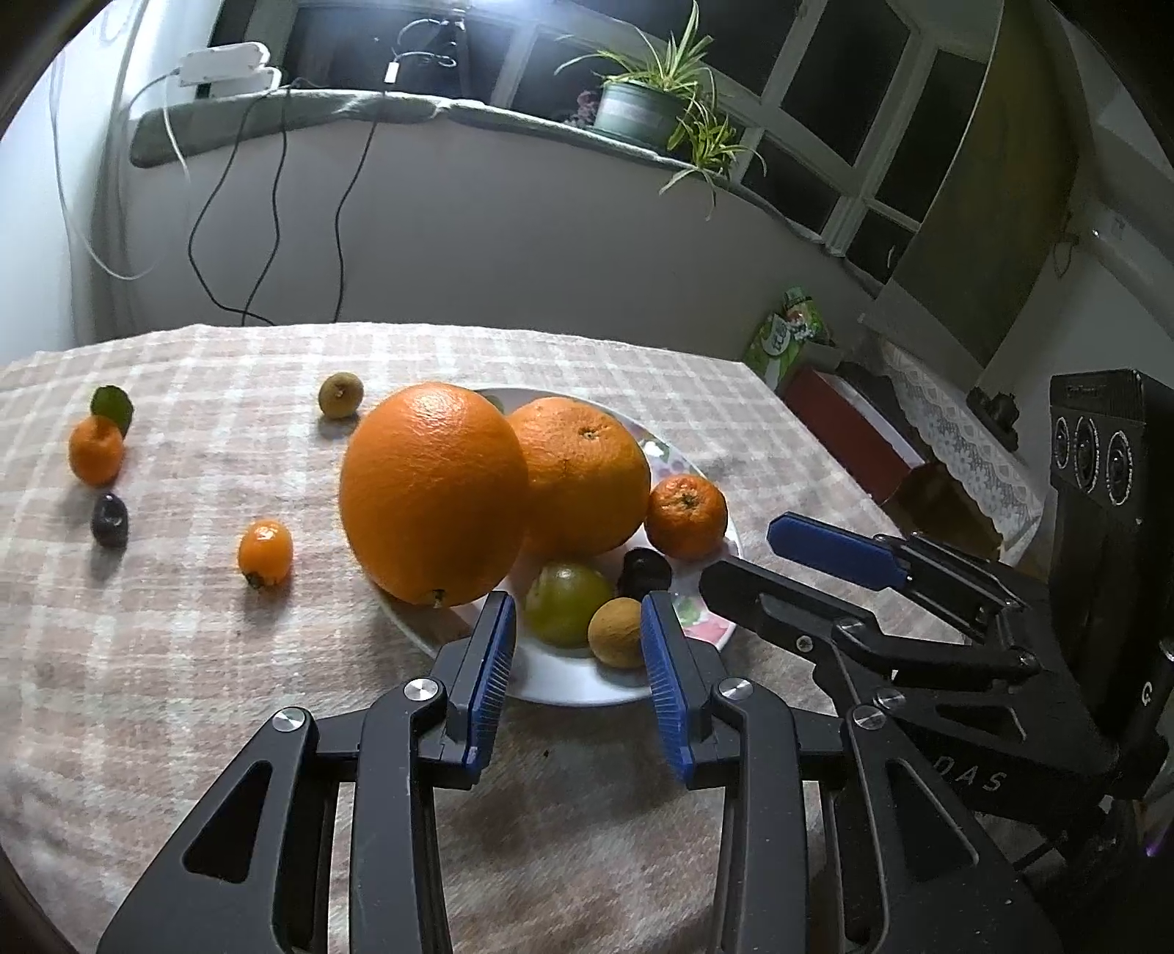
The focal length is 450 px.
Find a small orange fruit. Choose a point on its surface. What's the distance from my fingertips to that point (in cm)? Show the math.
Where the fingertips would meet: at (578, 606), depth ≈ 13.1 cm
Small orange fruit: at (687, 518), depth ≈ 19.2 cm
Ahead = object depth - fingertip depth = 19.2 - 13.1 = 6.1 cm
Right of the fingertips ≈ 4.7 cm
Down from the fingertips ≈ -2.2 cm
Total distance = √(ahead² + right² + down²) = √(6.1² + 4.7² + (-2.2)²) = 8.0 cm
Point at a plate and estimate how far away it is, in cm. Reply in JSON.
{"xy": [556, 677], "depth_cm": 14.3}
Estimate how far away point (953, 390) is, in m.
0.965
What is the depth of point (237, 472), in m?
0.183
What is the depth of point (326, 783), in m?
0.063
